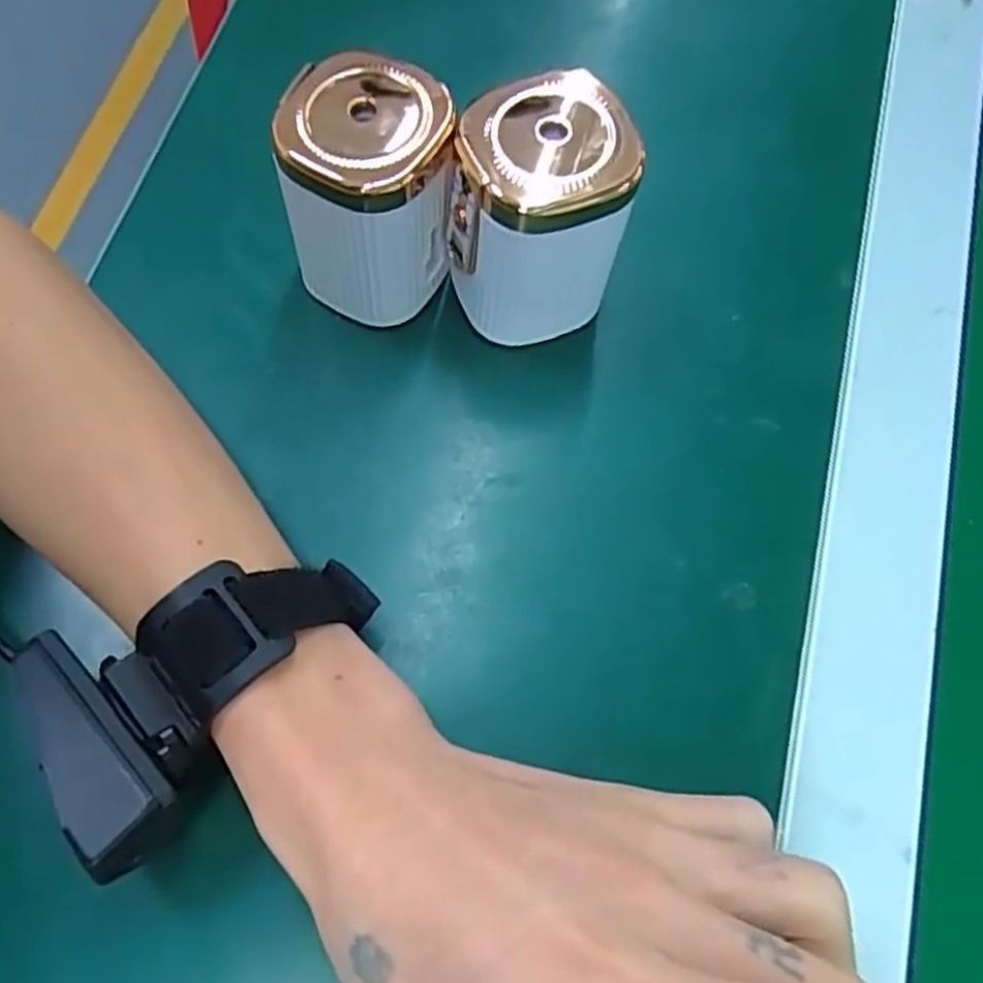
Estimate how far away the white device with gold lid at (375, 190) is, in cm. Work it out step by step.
Endpoints: (363, 51), (363, 325)
Physical span ≈ 9.9 cm
Span in the image = 325 − 51 = 274 px
Focal length ≈ 780 px
Depth = focal length × physical span ÷ span in the image = 780 × 9.9 ÷ 274 = 28.2 cm
